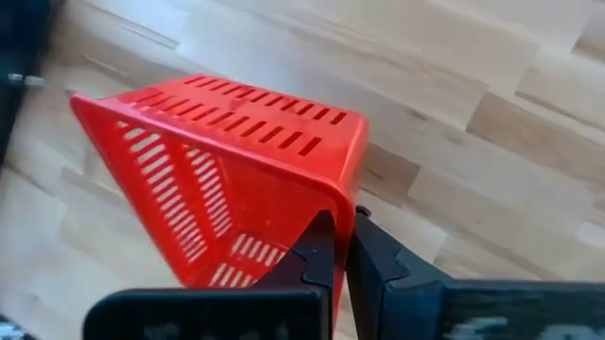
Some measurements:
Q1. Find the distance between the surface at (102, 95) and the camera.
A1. Close to 35.2 cm.

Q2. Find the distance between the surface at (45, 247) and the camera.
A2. Close to 38.4 cm.

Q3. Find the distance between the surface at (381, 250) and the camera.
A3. Close to 7.4 cm.

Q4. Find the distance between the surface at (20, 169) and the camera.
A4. Close to 38.6 cm.

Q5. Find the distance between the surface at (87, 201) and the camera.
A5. Close to 36.5 cm.

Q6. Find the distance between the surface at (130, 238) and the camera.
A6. Close to 35.4 cm.

